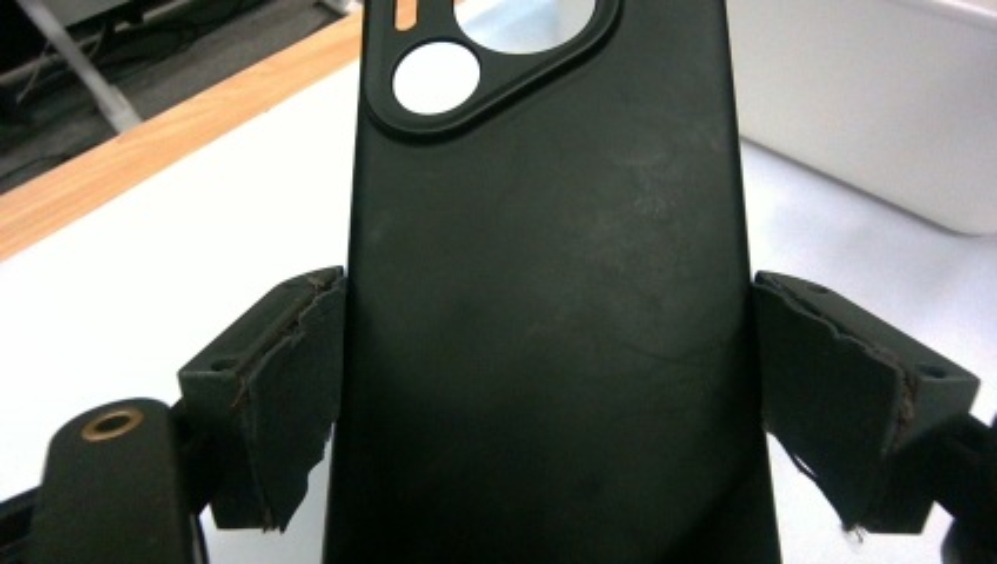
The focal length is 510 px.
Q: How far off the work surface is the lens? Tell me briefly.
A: The lens's height over the work surface is 20.1 cm.
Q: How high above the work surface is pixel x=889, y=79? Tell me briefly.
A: Measured up from the work surface, pixel x=889, y=79 is at 6.2 cm.
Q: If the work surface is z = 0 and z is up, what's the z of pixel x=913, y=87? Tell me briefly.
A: Pixel x=913, y=87 is 6.3 cm above the work surface.
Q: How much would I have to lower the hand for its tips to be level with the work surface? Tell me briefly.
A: To bring its tips level with the work surface, the hand must descend 10.3 cm.
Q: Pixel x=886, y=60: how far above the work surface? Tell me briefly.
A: Relative to the work surface, the height of pixel x=886, y=60 is 6.9 cm.
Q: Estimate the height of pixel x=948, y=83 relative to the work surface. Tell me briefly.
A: Measured up from the work surface, pixel x=948, y=83 is at 6.8 cm.
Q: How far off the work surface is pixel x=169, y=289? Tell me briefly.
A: Relative to the work surface, the height of pixel x=169, y=289 is 0.0 cm.
